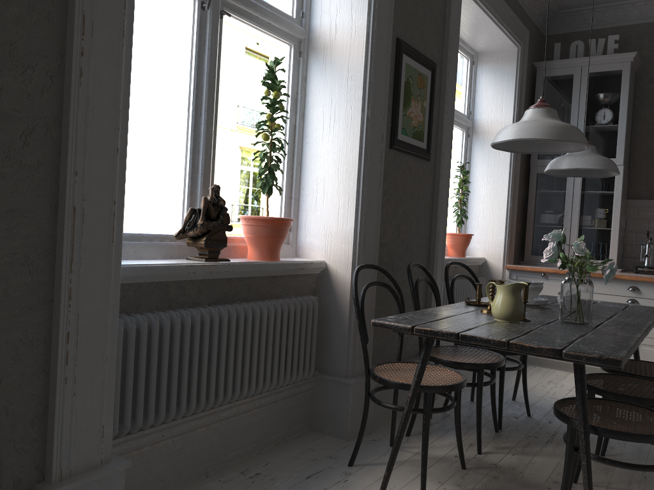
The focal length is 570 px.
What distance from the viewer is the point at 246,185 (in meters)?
7.88

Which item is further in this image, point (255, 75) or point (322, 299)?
point (255, 75)

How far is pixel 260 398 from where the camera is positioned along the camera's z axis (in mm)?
2634

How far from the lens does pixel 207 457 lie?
7.88 ft

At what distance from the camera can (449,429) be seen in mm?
3140

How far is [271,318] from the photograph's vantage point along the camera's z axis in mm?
2560

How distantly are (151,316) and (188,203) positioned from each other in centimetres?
63

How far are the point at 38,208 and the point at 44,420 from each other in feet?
1.95

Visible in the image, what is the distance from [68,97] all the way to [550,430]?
2929 millimetres

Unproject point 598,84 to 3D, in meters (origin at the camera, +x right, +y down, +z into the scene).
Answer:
(2.20, -1.43, 5.03)

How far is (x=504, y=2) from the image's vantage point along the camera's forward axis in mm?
4510

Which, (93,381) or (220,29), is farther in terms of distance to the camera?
(220,29)

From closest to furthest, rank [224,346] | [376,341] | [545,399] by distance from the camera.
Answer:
[224,346], [376,341], [545,399]

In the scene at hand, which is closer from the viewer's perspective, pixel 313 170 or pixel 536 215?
pixel 313 170

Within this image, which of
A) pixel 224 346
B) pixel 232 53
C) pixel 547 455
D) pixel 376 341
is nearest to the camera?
pixel 224 346

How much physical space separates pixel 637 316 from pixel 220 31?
2465 millimetres

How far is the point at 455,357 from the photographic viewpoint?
2965 mm

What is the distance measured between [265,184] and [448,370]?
4.05ft

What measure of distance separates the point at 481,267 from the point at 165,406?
3.58 metres

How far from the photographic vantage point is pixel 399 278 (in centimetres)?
336

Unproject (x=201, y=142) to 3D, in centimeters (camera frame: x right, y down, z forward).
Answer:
(-66, -45, 250)

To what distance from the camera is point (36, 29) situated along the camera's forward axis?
1498 mm

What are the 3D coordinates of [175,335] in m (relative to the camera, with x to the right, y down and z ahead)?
(-0.66, 0.34, 2.10)
